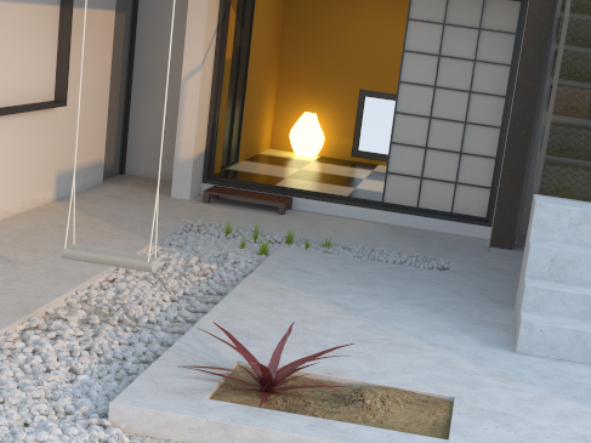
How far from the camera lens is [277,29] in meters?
11.7

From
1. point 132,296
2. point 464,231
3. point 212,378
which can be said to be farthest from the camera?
point 464,231

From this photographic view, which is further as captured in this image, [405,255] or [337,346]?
[405,255]

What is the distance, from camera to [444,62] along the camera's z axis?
905 centimetres

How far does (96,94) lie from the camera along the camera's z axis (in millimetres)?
9030

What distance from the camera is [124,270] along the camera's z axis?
6.73 meters

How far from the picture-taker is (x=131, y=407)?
4.28 metres

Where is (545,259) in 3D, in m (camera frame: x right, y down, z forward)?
(1.39, 0.21, 5.90)

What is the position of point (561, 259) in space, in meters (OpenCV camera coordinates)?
(1.48, 0.21, 5.88)

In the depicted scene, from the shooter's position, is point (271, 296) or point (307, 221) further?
point (307, 221)

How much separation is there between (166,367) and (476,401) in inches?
55.1

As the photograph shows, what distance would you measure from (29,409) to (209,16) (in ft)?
17.2

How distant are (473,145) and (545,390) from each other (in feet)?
14.2

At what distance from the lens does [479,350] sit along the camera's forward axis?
559cm

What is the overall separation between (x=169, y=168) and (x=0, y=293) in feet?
14.1

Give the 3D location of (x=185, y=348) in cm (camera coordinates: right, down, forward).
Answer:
(-52, 60, 506)

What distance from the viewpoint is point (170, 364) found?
482cm

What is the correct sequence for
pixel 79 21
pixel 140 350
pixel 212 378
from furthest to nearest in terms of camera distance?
pixel 79 21 → pixel 140 350 → pixel 212 378

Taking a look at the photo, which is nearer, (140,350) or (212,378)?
(212,378)

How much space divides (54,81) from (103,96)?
3.64 ft

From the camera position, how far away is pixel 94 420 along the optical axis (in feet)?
14.1

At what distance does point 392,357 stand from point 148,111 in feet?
17.3

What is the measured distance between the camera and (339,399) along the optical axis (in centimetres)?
460
